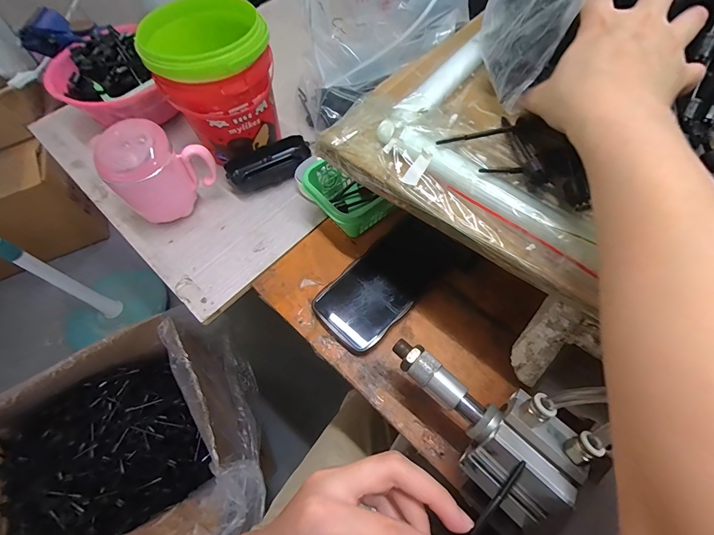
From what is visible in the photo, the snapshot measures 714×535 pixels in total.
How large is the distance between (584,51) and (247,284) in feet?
1.150

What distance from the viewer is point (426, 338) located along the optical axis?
339mm

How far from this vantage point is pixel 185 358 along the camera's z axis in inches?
23.84

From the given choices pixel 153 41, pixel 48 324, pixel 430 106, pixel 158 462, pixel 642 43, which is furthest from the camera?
pixel 48 324

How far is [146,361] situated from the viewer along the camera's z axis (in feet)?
2.420

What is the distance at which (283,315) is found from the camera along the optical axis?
0.361 m

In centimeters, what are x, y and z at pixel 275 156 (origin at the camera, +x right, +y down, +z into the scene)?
(-11.1, -15.1, 46.2)

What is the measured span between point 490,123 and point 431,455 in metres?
0.288

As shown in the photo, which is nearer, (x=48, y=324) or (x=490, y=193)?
(x=490, y=193)

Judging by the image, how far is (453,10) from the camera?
35.8 cm

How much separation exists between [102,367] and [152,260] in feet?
1.491

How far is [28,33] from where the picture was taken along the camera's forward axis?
1.766 ft

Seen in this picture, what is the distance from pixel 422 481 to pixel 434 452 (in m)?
0.112

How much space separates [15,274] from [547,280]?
170.8 centimetres

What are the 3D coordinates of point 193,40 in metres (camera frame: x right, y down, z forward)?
(-0.201, -0.278, 0.416)

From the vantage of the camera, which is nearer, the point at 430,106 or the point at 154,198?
the point at 430,106

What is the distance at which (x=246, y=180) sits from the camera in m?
0.452

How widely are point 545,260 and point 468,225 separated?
0.054m

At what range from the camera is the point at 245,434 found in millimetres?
714

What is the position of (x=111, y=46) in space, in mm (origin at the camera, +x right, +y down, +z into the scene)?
(-319, -287, 440)

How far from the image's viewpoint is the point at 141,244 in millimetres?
414

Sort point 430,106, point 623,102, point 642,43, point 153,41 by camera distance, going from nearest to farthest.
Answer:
point 623,102
point 642,43
point 430,106
point 153,41

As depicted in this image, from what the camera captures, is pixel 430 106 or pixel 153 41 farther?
pixel 153 41
